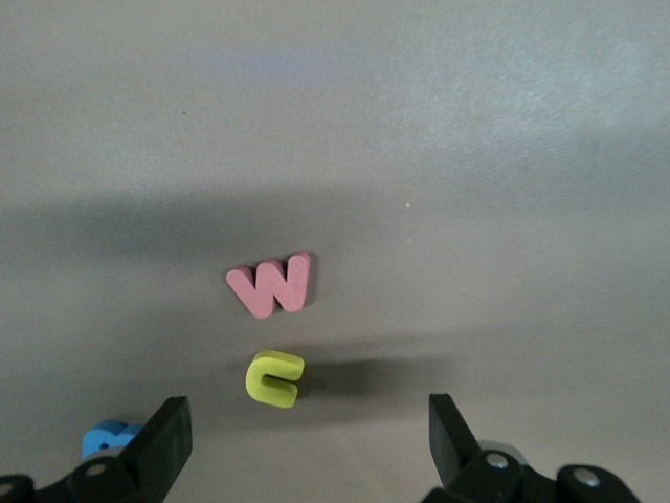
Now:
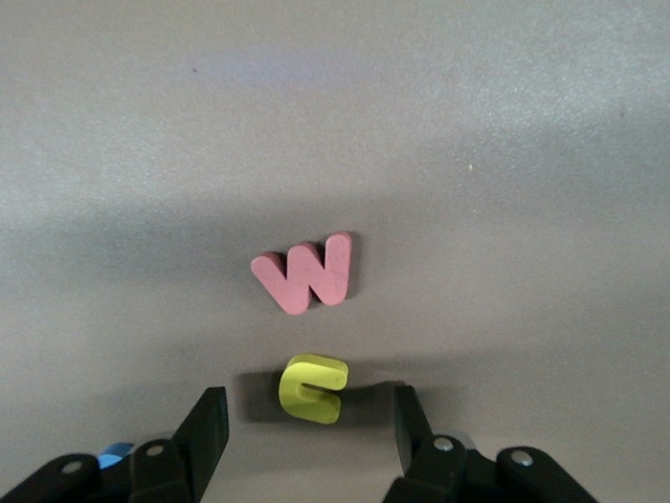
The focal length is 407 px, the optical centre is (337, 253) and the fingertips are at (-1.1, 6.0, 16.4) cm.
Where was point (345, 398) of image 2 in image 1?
[301, 385]
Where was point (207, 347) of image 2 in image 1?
[186, 341]
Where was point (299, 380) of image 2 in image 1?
[263, 372]
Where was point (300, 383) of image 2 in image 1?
[264, 374]
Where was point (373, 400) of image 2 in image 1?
[324, 389]
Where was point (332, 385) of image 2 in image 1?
[290, 376]
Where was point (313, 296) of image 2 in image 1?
[277, 303]
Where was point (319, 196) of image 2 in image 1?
[290, 208]
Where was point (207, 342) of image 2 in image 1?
[187, 336]
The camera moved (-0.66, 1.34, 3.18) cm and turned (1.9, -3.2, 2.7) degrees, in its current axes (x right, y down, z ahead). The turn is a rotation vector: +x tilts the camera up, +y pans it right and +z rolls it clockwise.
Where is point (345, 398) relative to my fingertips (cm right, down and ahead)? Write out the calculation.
In image 1: (301, 385)
Lens distortion: small
With the camera's turn undone = (301, 385) rotated by (-1.9, 3.2, -2.7) degrees = (330, 401)
Disparity in x = 330 - 345 = -15 px
Pixels from centre = 330 - 337 = -7 px
Depth = (focal length × move right - pixels from centre × move ahead) / disparity = (407 × (-0.66) - (-7) × 3.18) / (-15) = (-268.62 - (-22.26)) / (-15) = -246.36 / (-15) = 16.4 cm
Right of the camera = (x - centre x) × depth / focal length = (345 - 337) × 16.4 / 407 = 0.3 cm
Down from the camera = (y - centre y) × depth / focal length = (398 - 253) × 16.4 / 407 = 5.8 cm
From the fingertips = (right, down, depth) - fingertips = (0.3, 5.8, 16.4) - (-1.1, 6.0, 16.4) = (1.4, -0.2, 0.0) cm
Is that point where the fingertips would close? yes
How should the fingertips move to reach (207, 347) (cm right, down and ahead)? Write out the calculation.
In image 1: (186, 341)
Lens distortion: small
With the camera's turn undone = (186, 341) rotated by (-1.9, 3.2, -2.7) degrees = (215, 360)
Disparity in y = 360 - 347 = 13 px
Pixels from centre = 360 - 253 = 107 px
Depth = (focal length × move down - pixels from centre × move ahead) / disparity = (407 × 1.34 - 107 × 3.18) / 13 = (545.38 - 340.26) / 13 = 205.12 / 13 = 15.8 cm
Right of the camera = (x - centre x) × depth / focal length = (207 - 337) × 15.8 / 407 = -5.0 cm
Down from the camera = (y - centre y) × depth / focal length = (347 - 253) × 15.8 / 407 = 3.6 cm
From the fingertips = (right, down, depth) - fingertips = (-5.0, 3.6, 15.8) - (-1.1, 6.0, 16.4) = (-3.9, -2.4, -0.6) cm
Is that point where the fingertips would close? no
